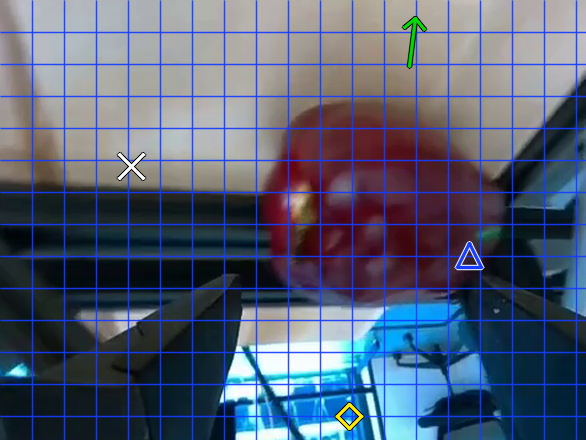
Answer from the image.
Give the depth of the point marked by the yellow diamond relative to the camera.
99.2 inches
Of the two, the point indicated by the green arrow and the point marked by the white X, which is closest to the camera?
the point indicated by the green arrow
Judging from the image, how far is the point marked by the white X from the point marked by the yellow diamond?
106.5 inches
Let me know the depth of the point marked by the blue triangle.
5.3 inches
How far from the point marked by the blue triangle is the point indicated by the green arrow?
3.2 inches
